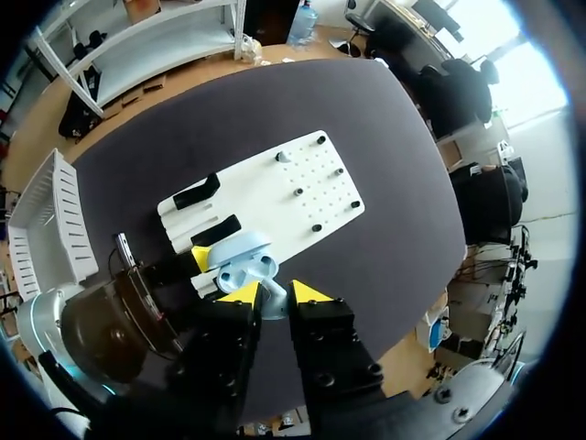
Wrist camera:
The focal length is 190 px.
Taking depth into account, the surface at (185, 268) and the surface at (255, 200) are 0.158 m apart.
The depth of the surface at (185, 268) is 0.133 m.
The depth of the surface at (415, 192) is 0.354 m.
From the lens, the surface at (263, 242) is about 0.134 m away.
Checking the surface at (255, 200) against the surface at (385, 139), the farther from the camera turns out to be the surface at (385, 139).
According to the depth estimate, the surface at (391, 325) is 0.313 m from the camera.
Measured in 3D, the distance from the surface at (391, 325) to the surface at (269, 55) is 1.730 m.
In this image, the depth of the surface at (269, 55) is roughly 1.144 m.
